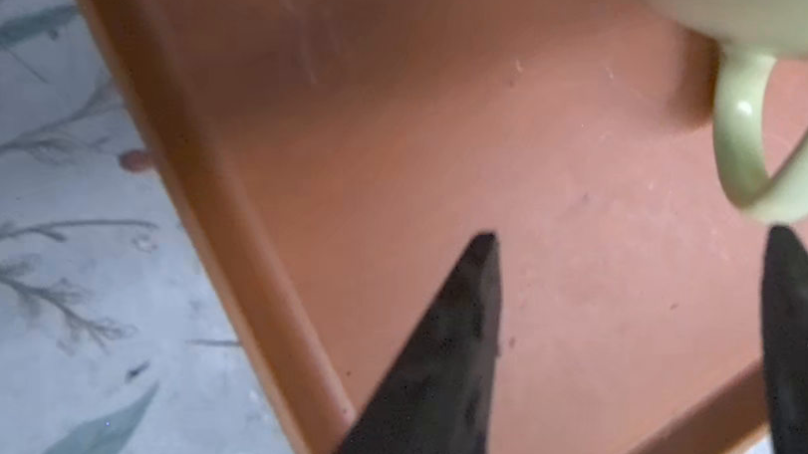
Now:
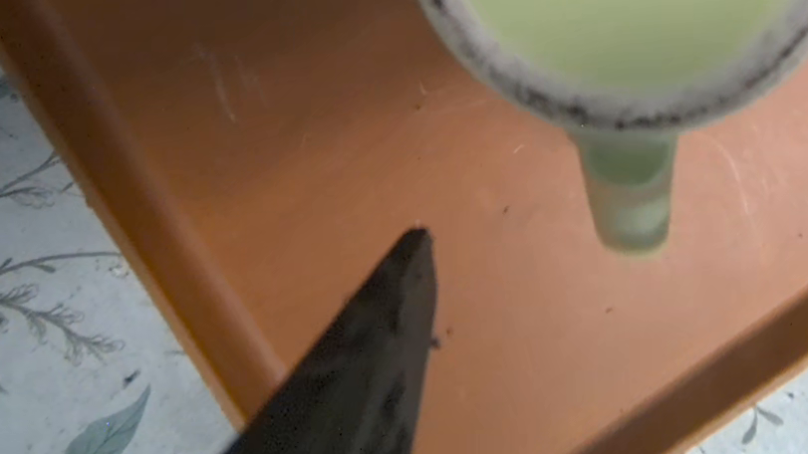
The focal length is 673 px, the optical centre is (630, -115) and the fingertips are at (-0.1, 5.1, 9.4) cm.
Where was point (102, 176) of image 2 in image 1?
[163, 129]
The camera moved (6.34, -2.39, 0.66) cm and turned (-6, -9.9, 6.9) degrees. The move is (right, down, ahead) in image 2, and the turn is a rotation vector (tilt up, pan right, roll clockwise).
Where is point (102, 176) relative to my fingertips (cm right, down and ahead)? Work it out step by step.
Match in image 1: (163, 129)
Lens distortion: small
Without the rotation = (163, 129) rotated by (6, 9.9, -6.9) degrees = (353, 75)
Shift in x = 353 - 102 = 251 px
Pixels from centre = 353 - 630 = -277 px
Depth = (focal length * move right - pixels from centre * move ahead) / shift = (673 * 6.34 - (-277) * 0.66) / 251 = (4266.82 - (-182.82)) / 251 = 4449.64 / 251 = 17.7 cm
Right of the camera ~ -14.0 cm
Down from the camera ~ 7.2 cm
From the fingertips = (right, down, depth) - fingertips = (-14.0, 7.2, 17.7) - (-0.1, 5.1, 9.4) = (-13.9, 2.1, 8.3) cm
Would closing now pinch that exact spot? no
